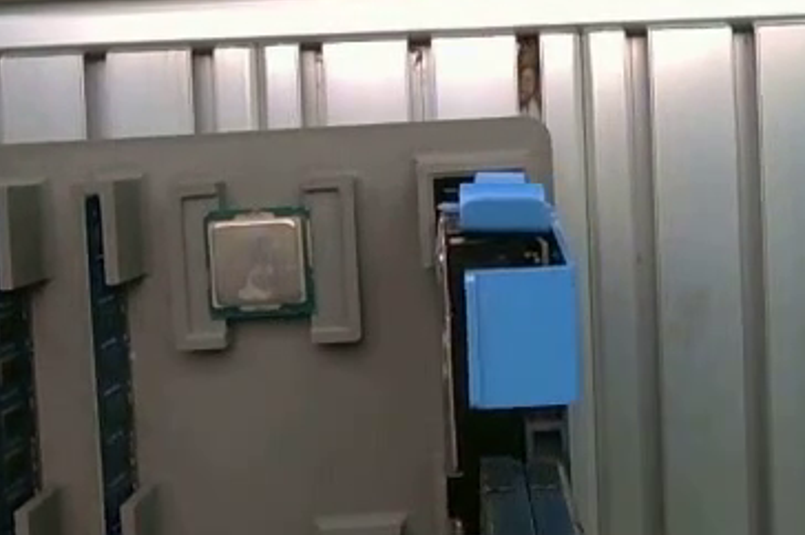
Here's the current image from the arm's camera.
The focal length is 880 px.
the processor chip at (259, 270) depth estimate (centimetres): 30.3
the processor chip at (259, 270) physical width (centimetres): 3.4
